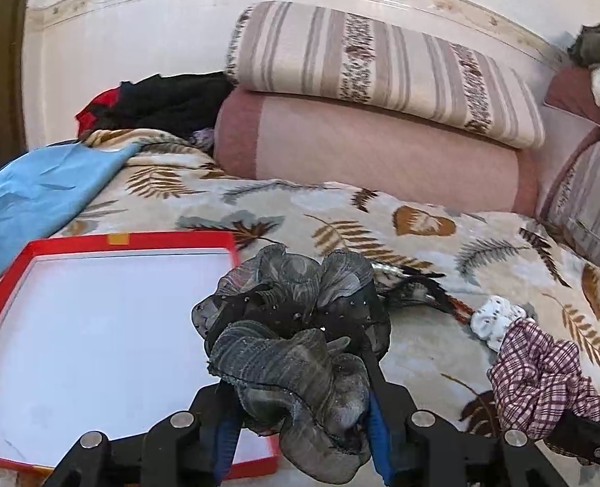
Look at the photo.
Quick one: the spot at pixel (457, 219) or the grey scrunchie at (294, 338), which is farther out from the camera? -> spot at pixel (457, 219)
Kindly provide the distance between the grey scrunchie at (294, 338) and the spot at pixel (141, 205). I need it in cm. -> 44.4
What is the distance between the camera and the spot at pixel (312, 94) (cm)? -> 58.9
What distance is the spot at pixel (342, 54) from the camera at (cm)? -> 55.9
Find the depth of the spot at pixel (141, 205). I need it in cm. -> 45.2
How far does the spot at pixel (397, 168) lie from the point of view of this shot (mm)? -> 640
